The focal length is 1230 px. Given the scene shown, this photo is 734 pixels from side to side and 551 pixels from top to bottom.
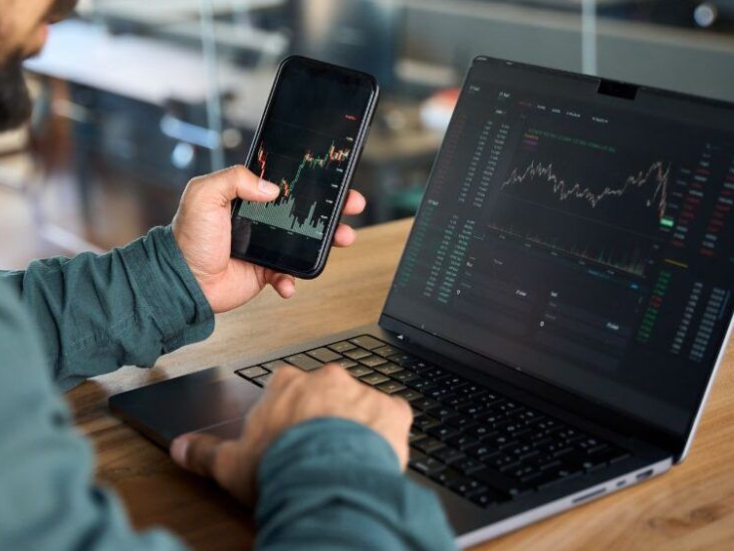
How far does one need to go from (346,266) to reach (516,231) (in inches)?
14.0

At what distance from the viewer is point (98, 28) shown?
3297mm

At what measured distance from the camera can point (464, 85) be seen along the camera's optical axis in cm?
116

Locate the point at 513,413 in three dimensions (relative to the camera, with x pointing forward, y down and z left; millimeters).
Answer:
(980, 108, -116)

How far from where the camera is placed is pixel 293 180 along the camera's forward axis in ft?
3.86

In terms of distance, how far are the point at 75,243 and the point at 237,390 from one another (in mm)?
3093

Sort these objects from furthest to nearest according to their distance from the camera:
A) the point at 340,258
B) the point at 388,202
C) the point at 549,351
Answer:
the point at 388,202 → the point at 340,258 → the point at 549,351

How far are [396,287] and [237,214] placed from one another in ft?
0.55

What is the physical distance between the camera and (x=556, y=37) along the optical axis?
3.79 m

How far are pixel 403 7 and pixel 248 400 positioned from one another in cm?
253

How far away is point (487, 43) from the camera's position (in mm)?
3641

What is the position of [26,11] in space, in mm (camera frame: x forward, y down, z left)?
(765, -166, 214)

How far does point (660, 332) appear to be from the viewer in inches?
38.2

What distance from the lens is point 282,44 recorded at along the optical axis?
3.26 metres

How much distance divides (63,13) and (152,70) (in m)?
2.51

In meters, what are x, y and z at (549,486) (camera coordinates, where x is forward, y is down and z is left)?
(0.88, 0.15, -0.13)

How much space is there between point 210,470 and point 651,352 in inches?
14.0

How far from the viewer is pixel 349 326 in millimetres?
1225

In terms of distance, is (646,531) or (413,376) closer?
(646,531)

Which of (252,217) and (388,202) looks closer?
(252,217)

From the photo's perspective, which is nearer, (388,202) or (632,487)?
(632,487)

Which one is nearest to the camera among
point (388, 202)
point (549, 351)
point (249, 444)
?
point (249, 444)

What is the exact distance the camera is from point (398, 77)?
3446 mm
